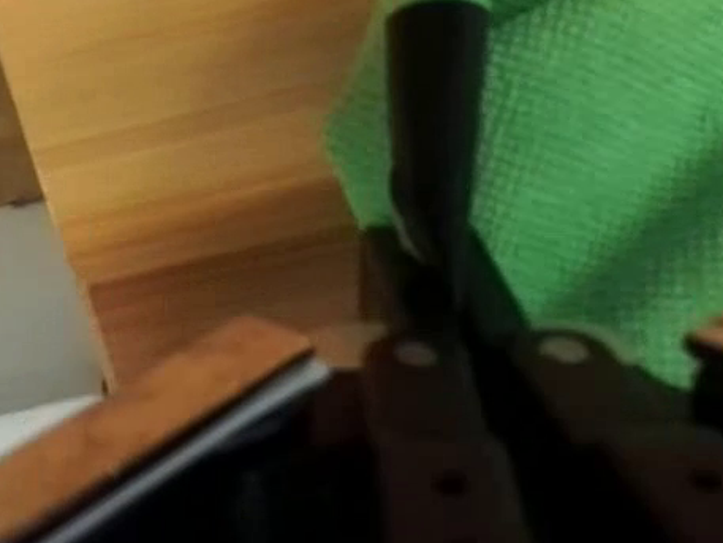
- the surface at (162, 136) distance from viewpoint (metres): 0.213
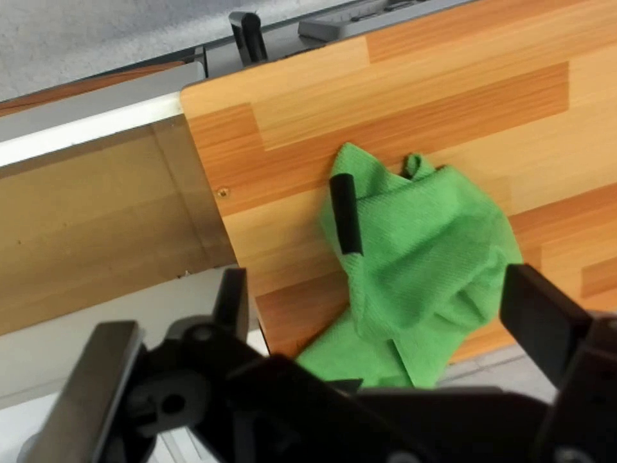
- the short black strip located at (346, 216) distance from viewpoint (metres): 0.227
